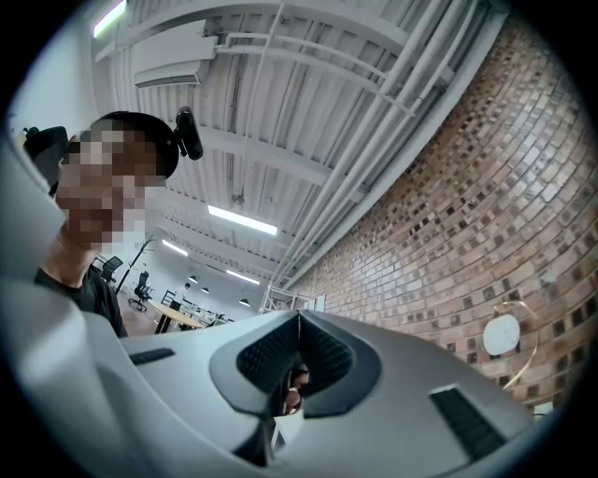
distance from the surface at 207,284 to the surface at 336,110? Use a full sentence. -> The distance from the surface at 207,284 to the surface at 336,110 is 5.3 m.
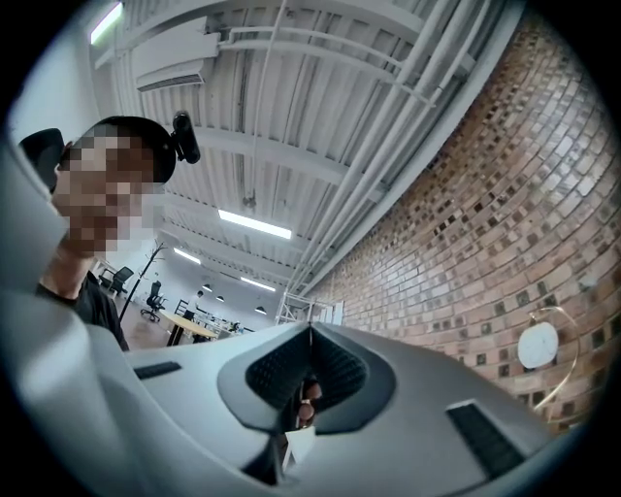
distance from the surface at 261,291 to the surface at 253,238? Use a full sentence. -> The distance from the surface at 261,291 to the surface at 253,238 is 1.9 m.
